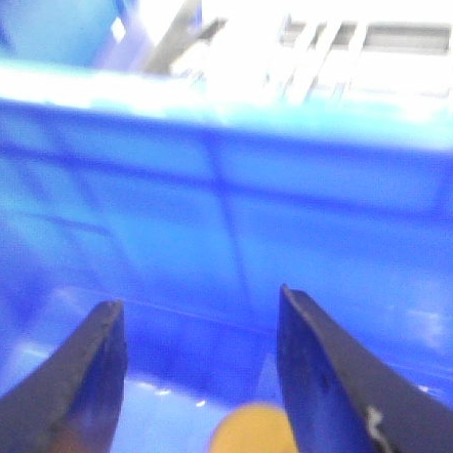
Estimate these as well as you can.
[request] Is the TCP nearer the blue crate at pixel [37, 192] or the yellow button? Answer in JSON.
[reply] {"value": "yellow button"}
